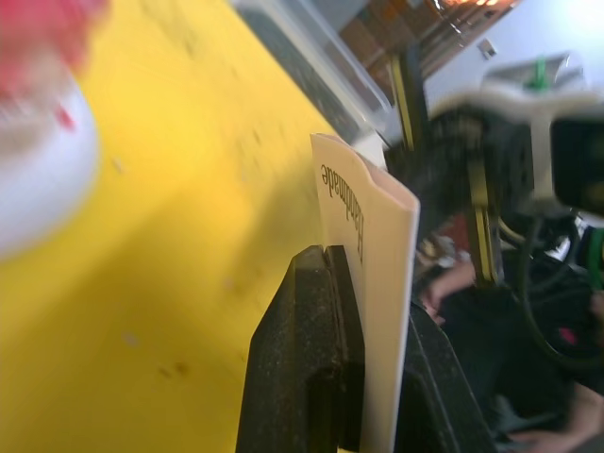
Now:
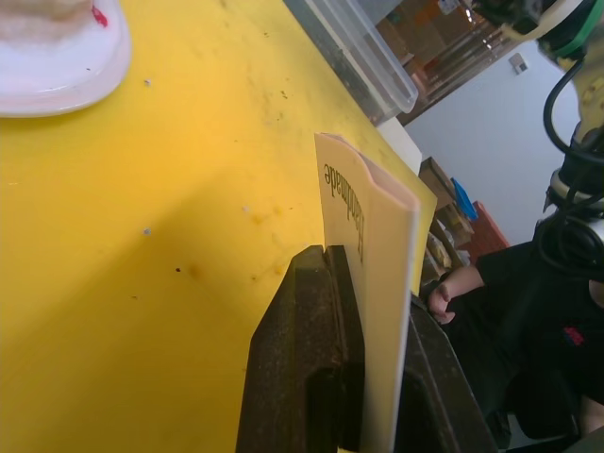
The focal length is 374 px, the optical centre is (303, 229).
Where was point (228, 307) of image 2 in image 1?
[218, 398]
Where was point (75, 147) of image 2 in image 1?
[52, 265]
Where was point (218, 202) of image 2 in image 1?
[199, 283]
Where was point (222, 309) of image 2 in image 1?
[212, 402]
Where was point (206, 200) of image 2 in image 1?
[187, 285]
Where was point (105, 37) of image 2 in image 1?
[71, 137]
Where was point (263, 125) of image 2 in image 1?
[238, 179]
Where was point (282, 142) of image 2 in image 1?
[258, 193]
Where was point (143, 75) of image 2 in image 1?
[113, 160]
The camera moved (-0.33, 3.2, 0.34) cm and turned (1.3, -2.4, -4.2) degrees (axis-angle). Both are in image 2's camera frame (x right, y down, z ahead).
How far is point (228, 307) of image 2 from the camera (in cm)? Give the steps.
In image 1: (218, 398)
Lens distortion: small
With the camera's turn undone = (218, 398) rotated by (-1.3, 2.4, 4.2) degrees = (221, 401)
Shift in y = 401 - 307 = 94 px
Pixels from centre = 401 - 229 = 172 px
Depth = (focal length × move down - pixels from centre × move ahead) / shift = (374 × 3.2 - 172 × 0.34) / 94 = (1196.8 - 58.48) / 94 = 1138.32 / 94 = 12.1 cm
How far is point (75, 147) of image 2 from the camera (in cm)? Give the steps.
In image 1: (52, 265)
Lens distortion: small
With the camera's turn undone = (52, 265) rotated by (-1.3, 2.4, 4.2) degrees = (71, 255)
Shift in y = 255 - 147 = 108 px
Pixels from centre = 255 - 229 = 26 px
Depth = (focal length × move down - pixels from centre × move ahead) / shift = (374 × 3.2 - 26 × 0.34) / 108 = (1196.8 - 8.84) / 108 = 1187.96 / 108 = 11.0 cm
